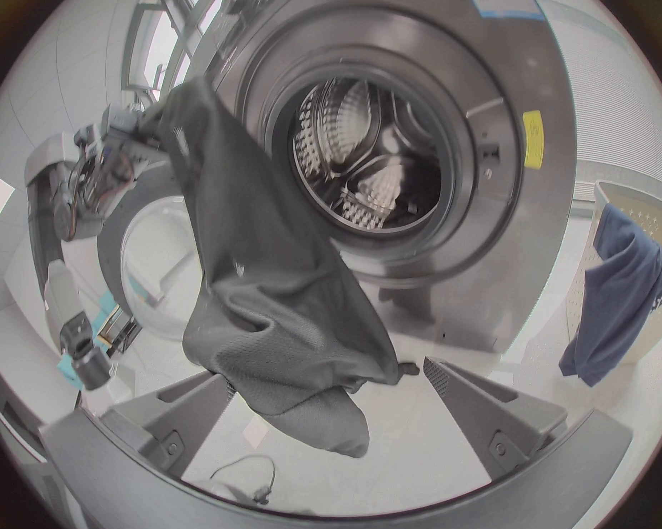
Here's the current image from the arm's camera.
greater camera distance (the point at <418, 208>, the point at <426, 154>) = point at <426, 154>
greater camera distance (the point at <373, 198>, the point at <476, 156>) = point at <373, 198>
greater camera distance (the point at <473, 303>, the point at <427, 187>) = point at <427, 187>
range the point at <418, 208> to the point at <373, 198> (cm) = 26.8
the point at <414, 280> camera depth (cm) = 32.4
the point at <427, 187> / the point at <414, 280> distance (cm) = 30.2
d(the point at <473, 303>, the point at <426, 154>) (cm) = 36.7
